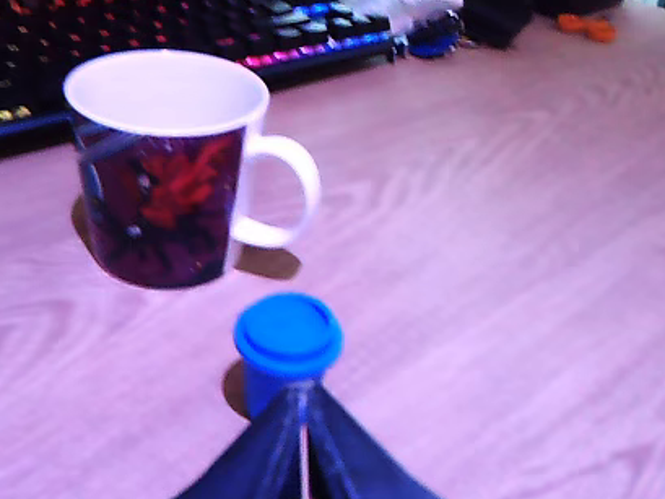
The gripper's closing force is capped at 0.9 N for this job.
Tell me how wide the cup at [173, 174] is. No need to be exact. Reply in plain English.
Measured across, the cup at [173, 174] comes to 9cm.
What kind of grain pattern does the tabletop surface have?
Wood
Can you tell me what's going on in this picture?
A dark gripper points at a small blue lidded object on a desk, with a white-handled mug and a lit-up keyboard behind it.
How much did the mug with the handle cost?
Can't tell from the photo.
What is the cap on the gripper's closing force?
The closing force is capped at 0.9 N.
